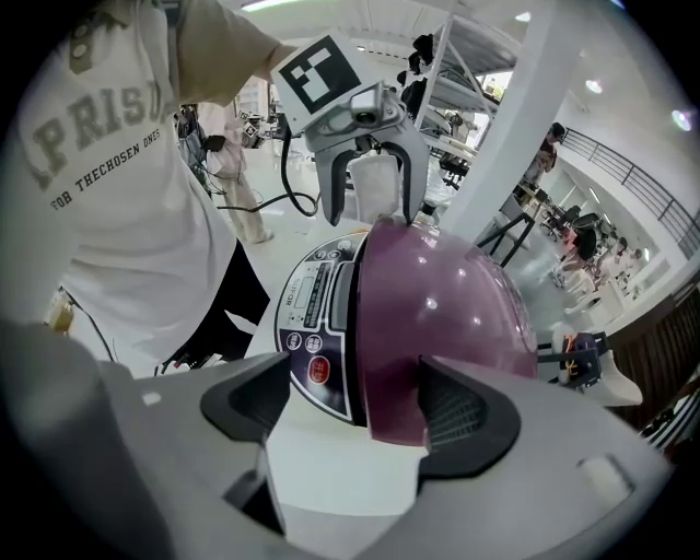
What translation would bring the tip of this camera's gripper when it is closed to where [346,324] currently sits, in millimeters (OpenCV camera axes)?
(0, -9, 38)

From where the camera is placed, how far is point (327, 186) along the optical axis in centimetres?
17.7

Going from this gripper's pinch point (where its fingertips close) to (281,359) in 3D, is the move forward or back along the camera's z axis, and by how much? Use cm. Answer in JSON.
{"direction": "back", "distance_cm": 2.8}

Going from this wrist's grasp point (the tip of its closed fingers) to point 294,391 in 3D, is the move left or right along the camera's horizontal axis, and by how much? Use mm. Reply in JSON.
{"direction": "left", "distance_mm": 110}

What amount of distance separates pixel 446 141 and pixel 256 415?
175.3 centimetres

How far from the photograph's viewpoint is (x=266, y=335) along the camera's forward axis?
0.326 metres

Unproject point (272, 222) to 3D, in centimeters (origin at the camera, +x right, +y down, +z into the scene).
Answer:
(-87.6, -57.0, 161.9)

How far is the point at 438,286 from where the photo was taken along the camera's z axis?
0.340 feet

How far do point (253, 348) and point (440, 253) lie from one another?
38.1cm

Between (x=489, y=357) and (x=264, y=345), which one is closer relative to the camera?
(x=489, y=357)

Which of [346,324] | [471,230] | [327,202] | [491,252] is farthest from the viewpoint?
[491,252]

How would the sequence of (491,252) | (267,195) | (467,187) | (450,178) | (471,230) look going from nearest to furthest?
(467,187), (471,230), (491,252), (267,195), (450,178)

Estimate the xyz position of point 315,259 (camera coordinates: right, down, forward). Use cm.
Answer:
(-4.9, -2.0, 20.3)

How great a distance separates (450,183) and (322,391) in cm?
294.0

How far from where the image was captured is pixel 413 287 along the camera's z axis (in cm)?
10.5

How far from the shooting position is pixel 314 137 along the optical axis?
141 mm

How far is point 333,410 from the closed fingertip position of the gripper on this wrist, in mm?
58

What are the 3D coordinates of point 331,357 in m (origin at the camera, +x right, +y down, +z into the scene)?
(-0.019, 0.070, 0.131)

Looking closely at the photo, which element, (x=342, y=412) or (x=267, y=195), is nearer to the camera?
(x=342, y=412)

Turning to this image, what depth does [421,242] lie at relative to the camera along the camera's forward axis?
0.123 m

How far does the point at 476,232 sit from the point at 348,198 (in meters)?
1.562

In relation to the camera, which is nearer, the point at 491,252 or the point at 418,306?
the point at 418,306

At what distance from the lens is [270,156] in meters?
2.651

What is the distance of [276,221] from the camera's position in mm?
1636

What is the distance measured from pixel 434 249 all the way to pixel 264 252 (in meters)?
1.580

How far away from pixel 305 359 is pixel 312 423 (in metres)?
0.236

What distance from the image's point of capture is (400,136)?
127 mm
